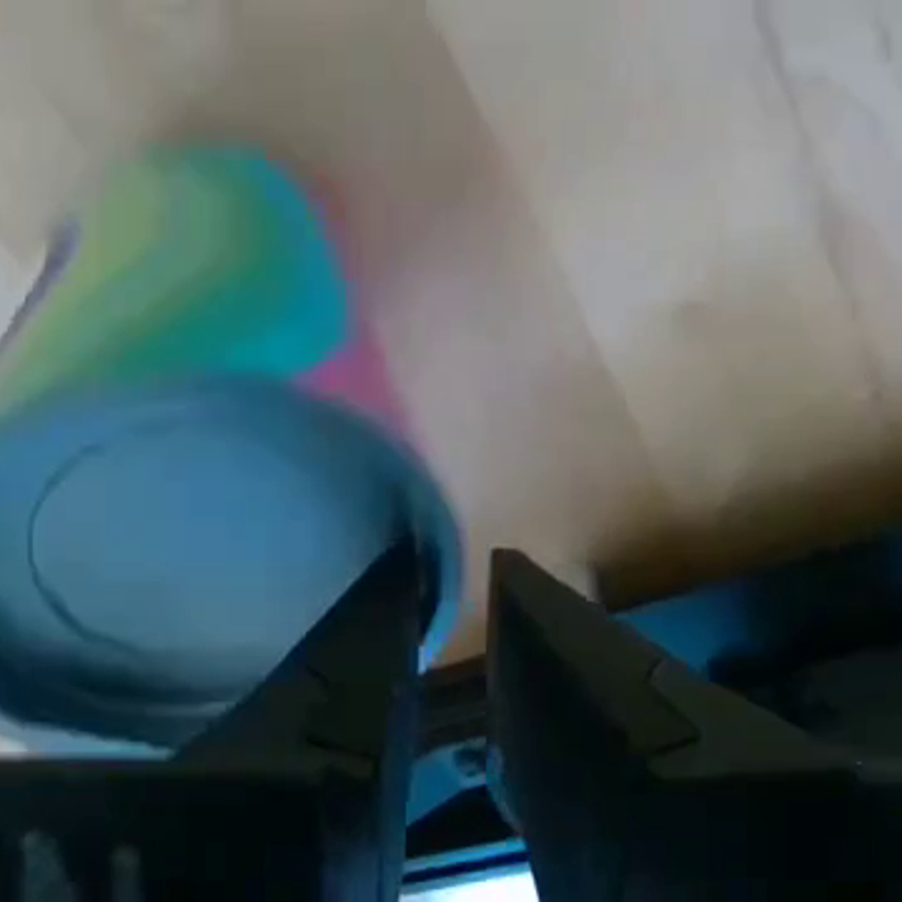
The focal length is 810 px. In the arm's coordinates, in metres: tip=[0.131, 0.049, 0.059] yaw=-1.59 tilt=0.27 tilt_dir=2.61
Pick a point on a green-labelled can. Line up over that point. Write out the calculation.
Green-labelled can: pixel (174, 477)
Where the gripper would land: (480, 339)
Offset right in the picture: about -0.039 m
Offset up in the picture: about 0.011 m, after correcting for the viewing angle (in raw pixels, the point is below the landing spot)
Picture right, in the arm's axes = (cos(yaw), sin(yaw)) = (cos(-1.59), sin(-1.59)) = (-0.019, -1.000)
Picture up, in the arm's axes = (-sin(yaw), cos(yaw)) = (1.000, -0.019)
Move = offset right * picture right + offset up * picture up = -0.039 * (-0.019, -1.000) + 0.011 * (1.000, -0.019) = (0.012, 0.039) m
Target = tip + move = (0.131, 0.049) + (0.012, 0.039) = (0.143, 0.088) m
Distance to move = sqrt(0.012^2 + 0.039^2) = 0.041 m
Lined up already (within 0.02 m)? 0.041 >= 0.02, so no
